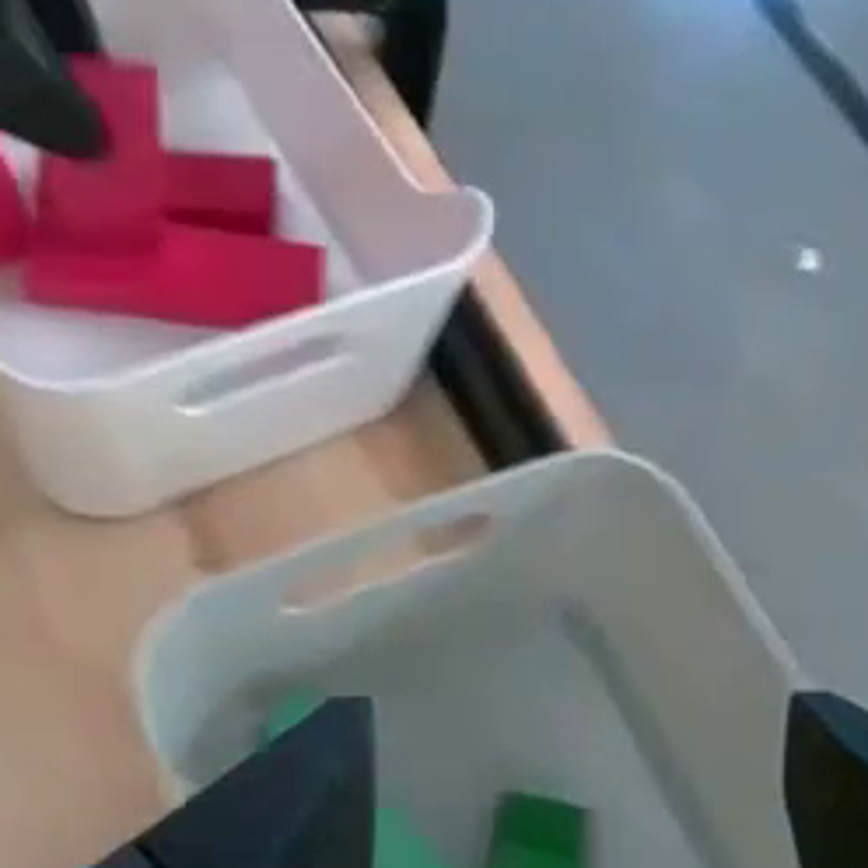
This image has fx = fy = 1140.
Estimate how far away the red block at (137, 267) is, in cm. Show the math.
True span ≈ 9.1 cm
Edge pixels: (31, 252), (319, 293)
Apparent span = √((319 - 31)² + (293 - 252)²) = 291 px
Distance = focal length × true span / apparent span = 1140 × 9.1 / 291 = 35.6 cm
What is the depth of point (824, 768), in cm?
9.5
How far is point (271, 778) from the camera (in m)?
0.085
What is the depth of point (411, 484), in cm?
36.1
